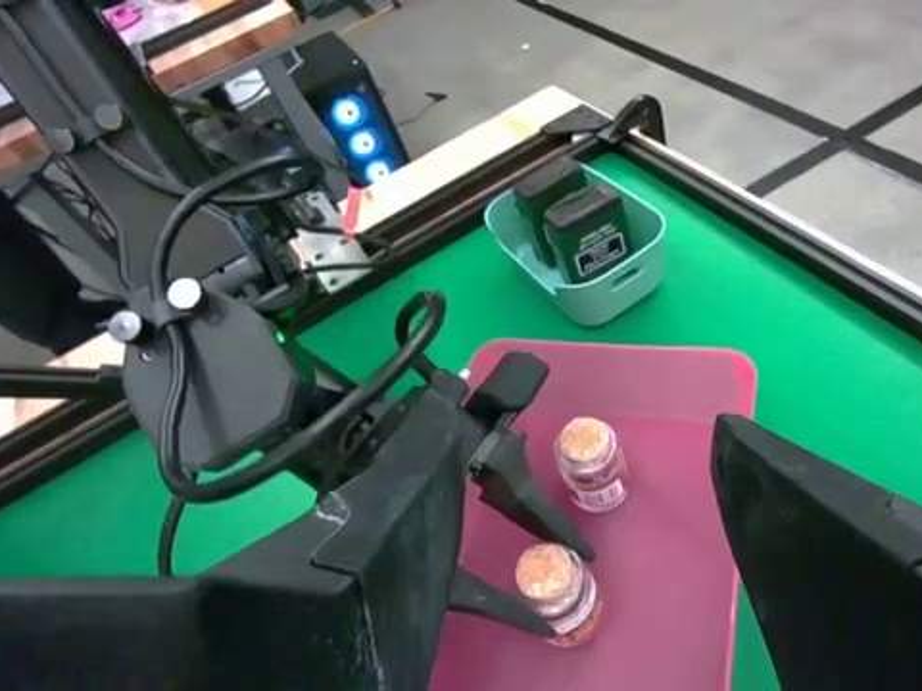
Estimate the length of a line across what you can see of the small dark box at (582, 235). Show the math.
Actual size ≈ 6.3 cm
Edge pixels: (553, 248), (626, 217)
Size in pixels = √((626 − 553)² + (248 − 217)²) = 79 px
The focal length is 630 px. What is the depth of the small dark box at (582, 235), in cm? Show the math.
Distance from the camera = focal length × actual size ÷ size in pixels = 630 × 6.3 ÷ 79 = 50.2 cm
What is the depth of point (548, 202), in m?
0.517
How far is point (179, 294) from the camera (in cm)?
24.3
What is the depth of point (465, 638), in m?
0.374
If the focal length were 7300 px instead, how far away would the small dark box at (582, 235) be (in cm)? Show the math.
Distance from the camera = focal length × actual size ÷ size in pixels = 7300 × 6.3 ÷ 79 = 582.2 cm
